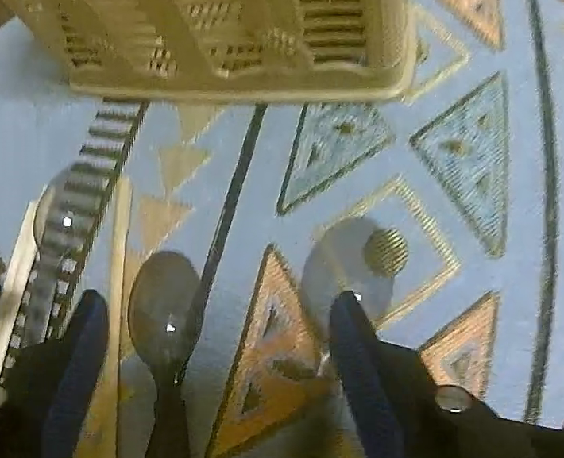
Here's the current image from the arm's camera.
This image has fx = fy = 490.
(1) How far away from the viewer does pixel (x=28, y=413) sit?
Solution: 7.4 cm
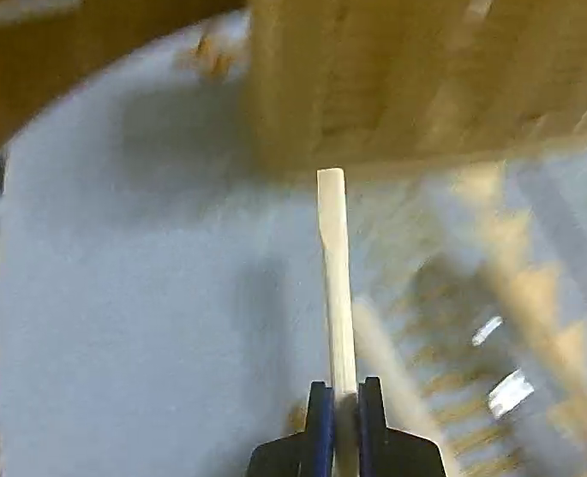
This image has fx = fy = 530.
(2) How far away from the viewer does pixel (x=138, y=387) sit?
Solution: 16.0 cm
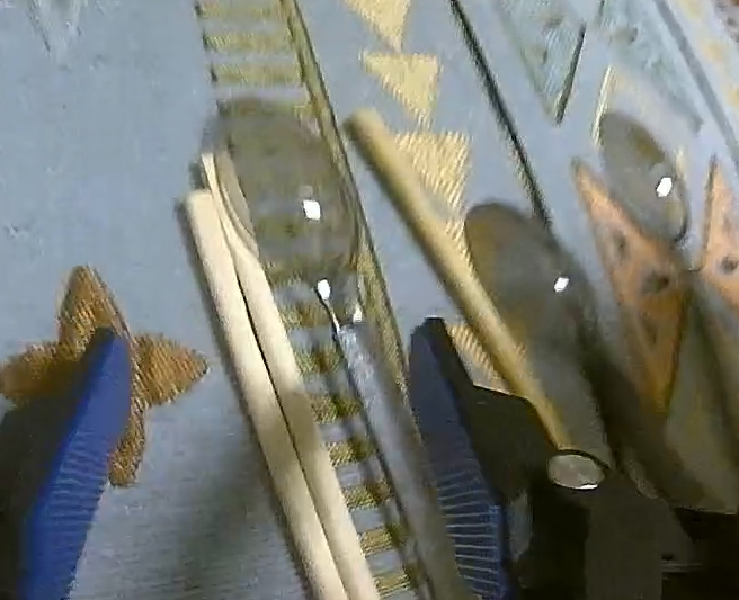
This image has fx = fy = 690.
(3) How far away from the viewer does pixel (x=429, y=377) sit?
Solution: 11.3 cm
